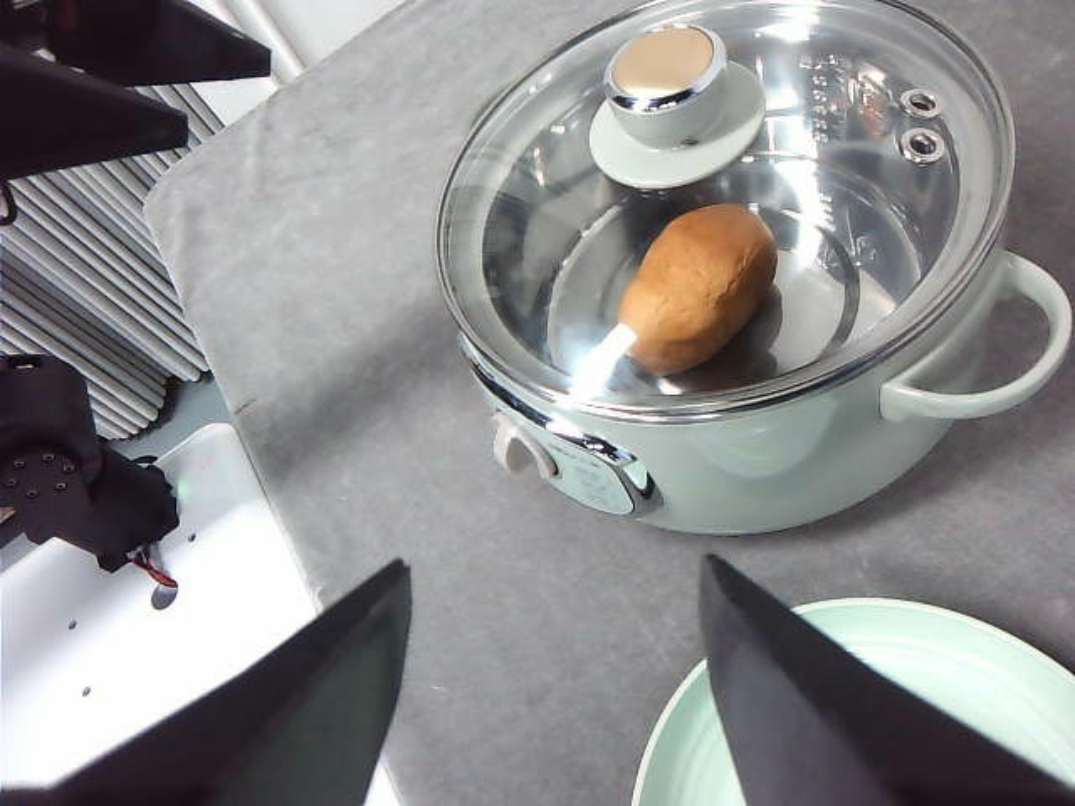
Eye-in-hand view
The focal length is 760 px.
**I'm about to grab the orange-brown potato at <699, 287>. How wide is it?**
57 millimeters.

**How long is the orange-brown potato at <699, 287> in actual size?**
88 millimeters.

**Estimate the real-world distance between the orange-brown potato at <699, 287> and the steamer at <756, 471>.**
91 millimeters.

